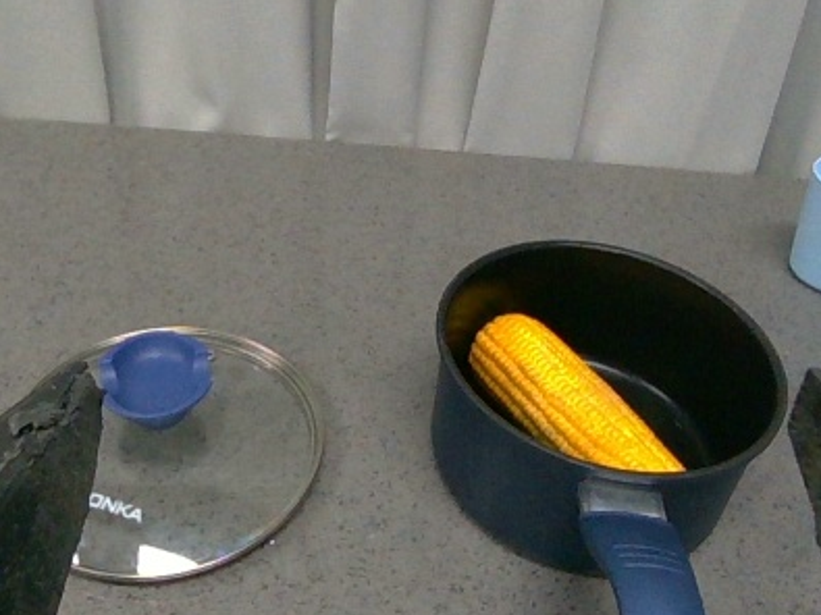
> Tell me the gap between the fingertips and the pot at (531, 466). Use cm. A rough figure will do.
The gap is 26 cm.
